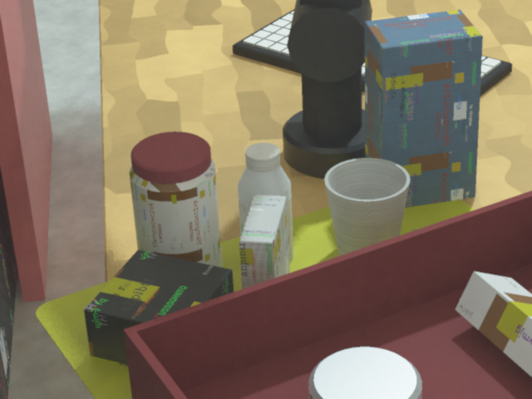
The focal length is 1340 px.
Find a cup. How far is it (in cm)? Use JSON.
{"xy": [366, 214], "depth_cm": 115.4}
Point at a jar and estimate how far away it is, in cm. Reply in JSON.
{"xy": [176, 198], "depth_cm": 111.7}
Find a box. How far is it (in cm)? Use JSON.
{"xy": [264, 241], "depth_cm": 108.1}
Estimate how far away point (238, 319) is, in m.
1.05
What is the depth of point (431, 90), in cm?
121.7
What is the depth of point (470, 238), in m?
1.13
